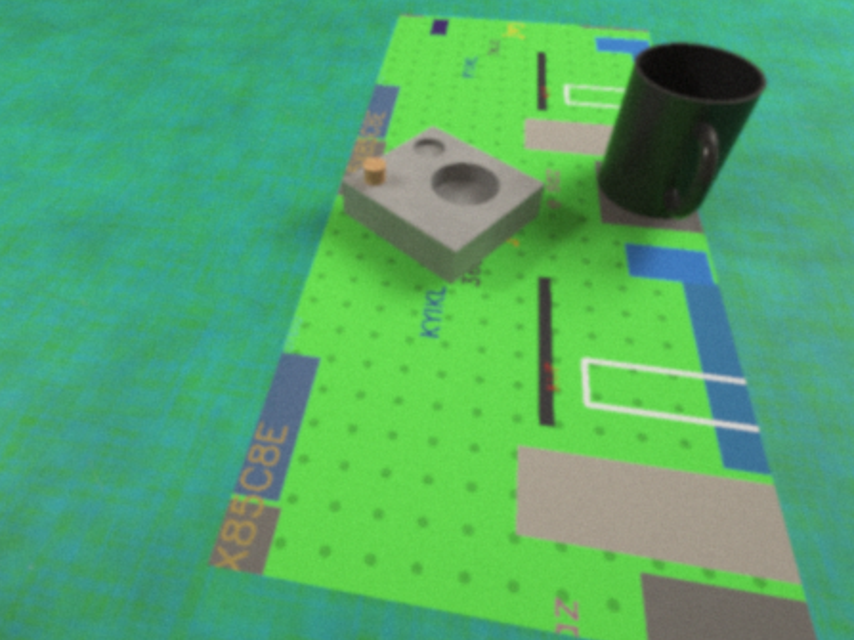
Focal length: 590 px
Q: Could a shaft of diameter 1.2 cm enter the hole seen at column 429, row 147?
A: Yes.
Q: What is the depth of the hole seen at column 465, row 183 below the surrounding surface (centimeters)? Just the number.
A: 1.6
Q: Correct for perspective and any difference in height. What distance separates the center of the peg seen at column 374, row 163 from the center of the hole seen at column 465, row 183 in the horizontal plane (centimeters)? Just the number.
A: 6.2
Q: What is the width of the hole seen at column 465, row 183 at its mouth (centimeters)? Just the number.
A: 4.7
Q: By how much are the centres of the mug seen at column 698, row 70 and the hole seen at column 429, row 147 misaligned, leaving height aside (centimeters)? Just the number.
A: 16.8
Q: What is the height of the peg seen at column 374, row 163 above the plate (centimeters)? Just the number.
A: 1.3
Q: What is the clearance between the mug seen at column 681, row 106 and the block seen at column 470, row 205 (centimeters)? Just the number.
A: 5.9
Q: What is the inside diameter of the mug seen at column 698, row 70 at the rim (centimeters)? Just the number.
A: 7.4
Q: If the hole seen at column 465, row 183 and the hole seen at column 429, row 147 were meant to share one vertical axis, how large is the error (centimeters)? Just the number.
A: 4.8
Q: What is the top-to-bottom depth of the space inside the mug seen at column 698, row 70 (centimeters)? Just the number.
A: 8.8
